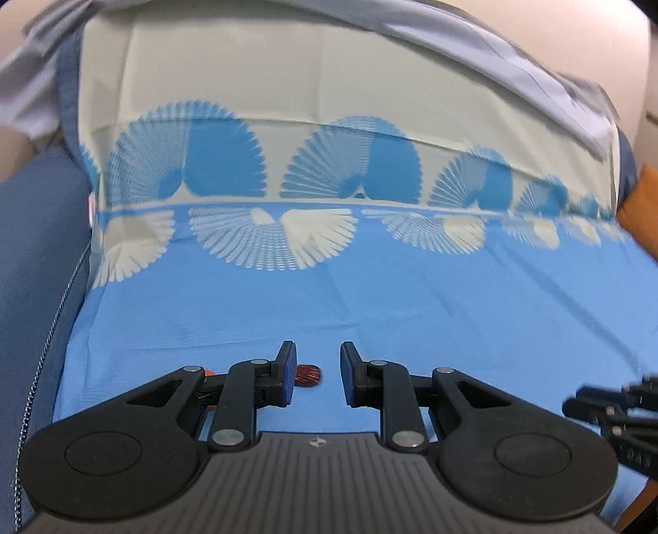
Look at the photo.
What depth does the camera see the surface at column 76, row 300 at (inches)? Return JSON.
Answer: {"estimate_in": 12.1}
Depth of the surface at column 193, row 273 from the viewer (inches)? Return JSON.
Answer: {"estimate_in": 15.3}
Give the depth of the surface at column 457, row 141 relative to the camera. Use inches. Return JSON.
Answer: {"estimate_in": 21.0}
